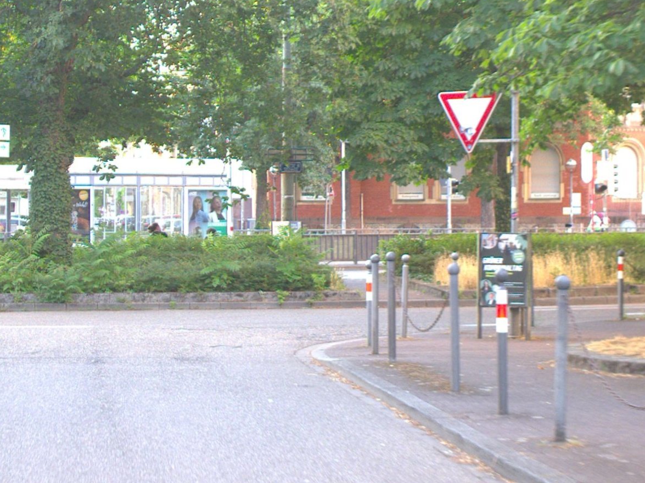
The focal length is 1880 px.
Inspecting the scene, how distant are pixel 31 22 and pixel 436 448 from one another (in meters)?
26.9

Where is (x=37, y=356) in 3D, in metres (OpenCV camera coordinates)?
(-2.88, 1.15, 18.88)

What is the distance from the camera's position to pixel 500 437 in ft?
40.2

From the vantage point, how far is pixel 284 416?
45.5ft

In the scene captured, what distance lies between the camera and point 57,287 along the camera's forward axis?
30898 mm

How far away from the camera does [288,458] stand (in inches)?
456

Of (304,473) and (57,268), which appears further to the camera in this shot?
(57,268)

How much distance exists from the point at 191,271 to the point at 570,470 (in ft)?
69.3

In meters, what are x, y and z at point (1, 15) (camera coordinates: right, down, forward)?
(-5.46, -3.83, 31.87)

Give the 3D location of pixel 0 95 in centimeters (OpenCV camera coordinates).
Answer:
(-579, -262, 3369)

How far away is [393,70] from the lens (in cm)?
3487

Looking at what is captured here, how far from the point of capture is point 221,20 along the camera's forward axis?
34603mm

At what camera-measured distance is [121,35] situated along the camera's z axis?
31670 mm

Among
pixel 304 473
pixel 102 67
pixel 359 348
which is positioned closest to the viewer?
pixel 304 473

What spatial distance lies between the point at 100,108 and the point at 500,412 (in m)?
21.6

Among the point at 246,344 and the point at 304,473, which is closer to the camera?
the point at 304,473

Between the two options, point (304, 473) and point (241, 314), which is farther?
point (241, 314)

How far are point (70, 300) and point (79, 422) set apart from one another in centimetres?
1767

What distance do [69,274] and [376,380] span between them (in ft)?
48.9

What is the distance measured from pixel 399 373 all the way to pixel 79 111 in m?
17.6

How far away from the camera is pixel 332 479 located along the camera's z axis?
422 inches

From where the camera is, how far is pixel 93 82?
3409cm

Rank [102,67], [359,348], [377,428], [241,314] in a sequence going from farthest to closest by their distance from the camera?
[102,67], [241,314], [359,348], [377,428]
